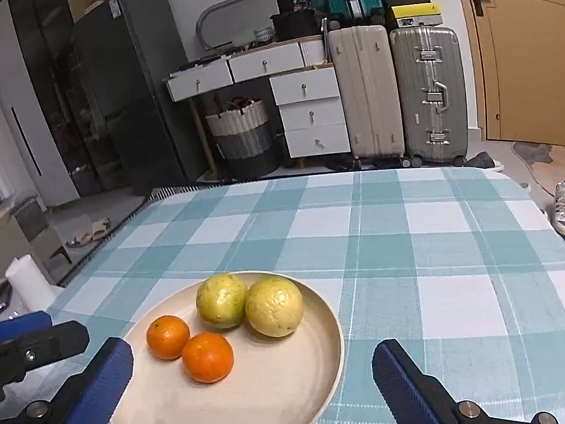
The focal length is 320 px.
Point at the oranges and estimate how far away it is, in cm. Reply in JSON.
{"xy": [168, 336], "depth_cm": 25.6}
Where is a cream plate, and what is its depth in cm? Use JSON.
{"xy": [238, 423], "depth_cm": 20.5}
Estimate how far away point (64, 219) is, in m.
2.53
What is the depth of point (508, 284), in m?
0.23
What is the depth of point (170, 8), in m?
1.70
